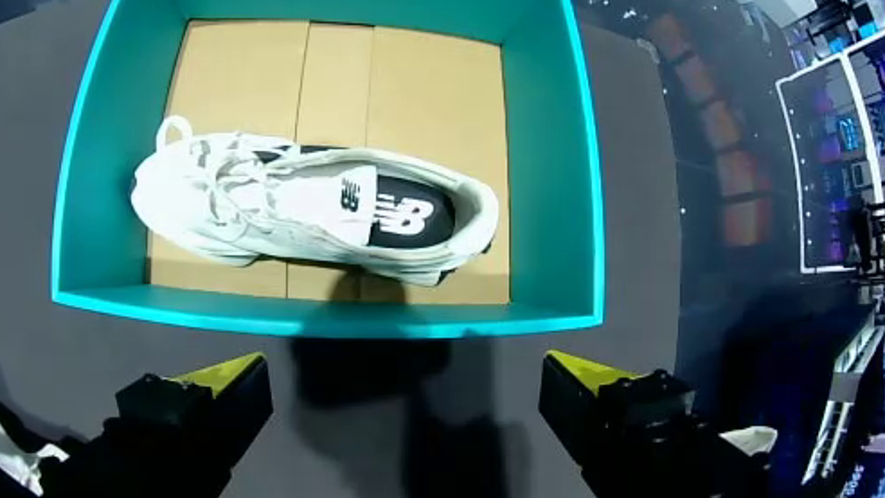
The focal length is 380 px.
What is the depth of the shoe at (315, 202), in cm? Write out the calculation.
Actual size ≈ 7.4 cm
Endpoints: (306, 259), (324, 149)
Apparent size = √((324 − 306)² + (259 − 149)²) = 111 px
Depth = focal length × actual size ÷ apparent size = 380 × 7.4 ÷ 111 = 25.3 cm
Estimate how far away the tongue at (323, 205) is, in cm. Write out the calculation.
Actual size ≈ 6.6 cm
Endpoints: (274, 205), (373, 205)
Apparent size = 373 − 274 = 99 px
Depth = focal length × actual size ÷ apparent size = 380 × 6.6 ÷ 99 = 25.3 cm
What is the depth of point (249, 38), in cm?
34.0
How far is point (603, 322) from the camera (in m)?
0.382
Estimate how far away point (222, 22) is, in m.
0.336
